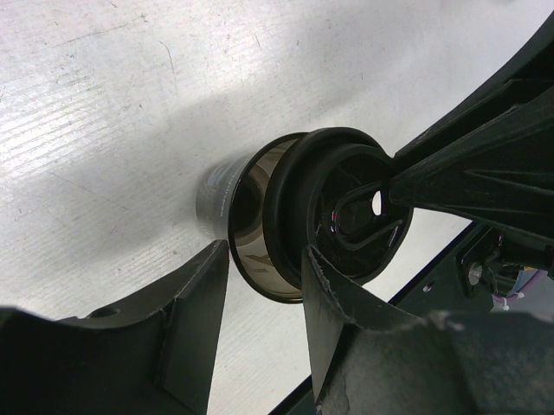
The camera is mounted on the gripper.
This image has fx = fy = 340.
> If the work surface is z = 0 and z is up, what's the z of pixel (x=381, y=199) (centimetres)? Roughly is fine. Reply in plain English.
Measured up from the work surface, pixel (x=381, y=199) is at 11 cm.
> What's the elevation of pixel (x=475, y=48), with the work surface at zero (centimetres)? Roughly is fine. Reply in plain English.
Measured up from the work surface, pixel (x=475, y=48) is at 0 cm.
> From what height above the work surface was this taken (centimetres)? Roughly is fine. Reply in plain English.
The camera is 23 cm above the work surface.
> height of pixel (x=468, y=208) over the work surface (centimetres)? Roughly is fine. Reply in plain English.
Relative to the work surface, the height of pixel (x=468, y=208) is 15 cm.
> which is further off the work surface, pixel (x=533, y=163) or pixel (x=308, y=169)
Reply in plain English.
The one that's higher is pixel (x=533, y=163).
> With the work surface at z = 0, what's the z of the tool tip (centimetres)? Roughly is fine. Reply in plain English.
To bring its tips level with the work surface, the hand must descend 11 cm.
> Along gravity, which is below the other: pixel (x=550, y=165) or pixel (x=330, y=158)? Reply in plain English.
Of pixel (x=550, y=165) and pixel (x=330, y=158), pixel (x=330, y=158) is lower.
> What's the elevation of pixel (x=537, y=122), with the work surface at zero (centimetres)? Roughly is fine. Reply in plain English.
Pixel (x=537, y=122) is 18 cm above the work surface.
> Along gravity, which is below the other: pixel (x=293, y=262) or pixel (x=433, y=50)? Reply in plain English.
The one that's lower is pixel (x=433, y=50).
